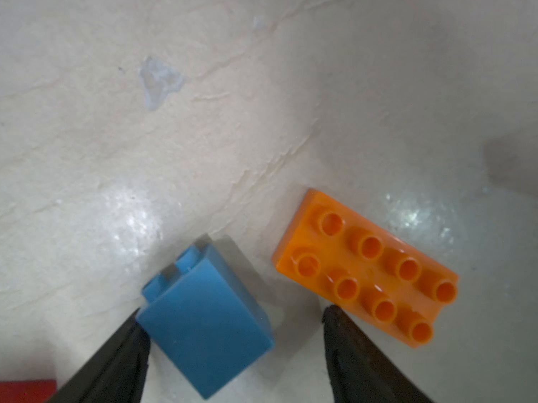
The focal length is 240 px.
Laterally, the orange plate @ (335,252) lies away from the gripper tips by 4 centimeters right.
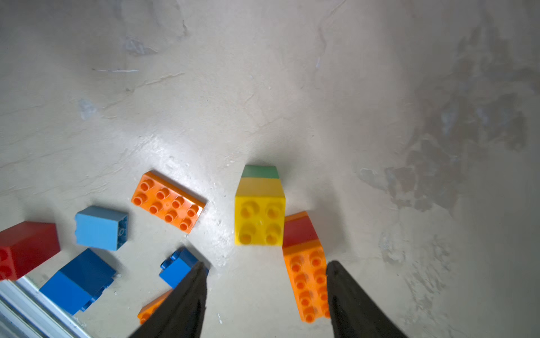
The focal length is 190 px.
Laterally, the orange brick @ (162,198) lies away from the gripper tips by 10 centimeters left.
